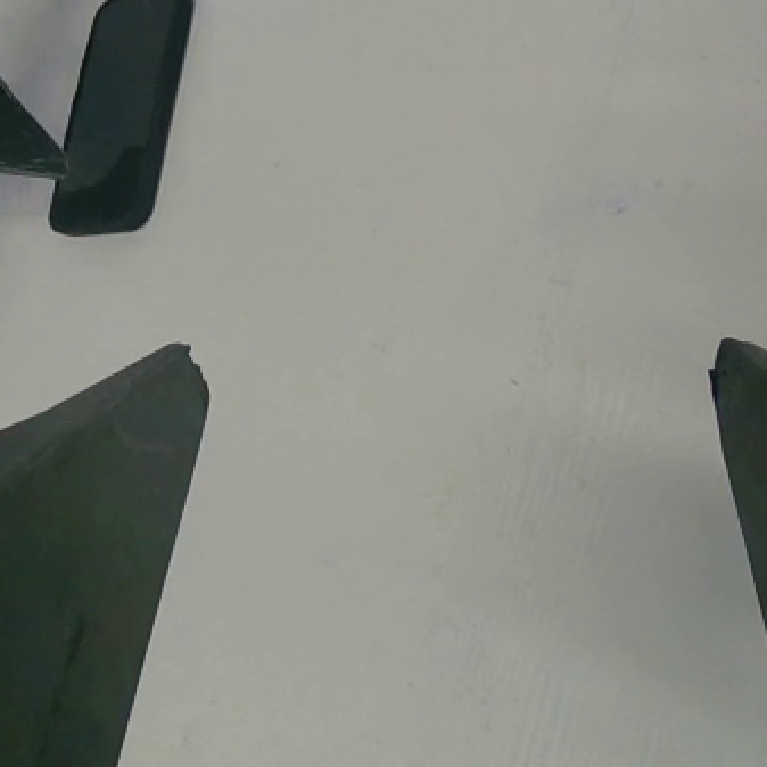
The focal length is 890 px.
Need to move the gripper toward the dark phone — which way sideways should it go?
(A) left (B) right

(A)

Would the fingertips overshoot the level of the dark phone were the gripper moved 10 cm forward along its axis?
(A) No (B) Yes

(A)

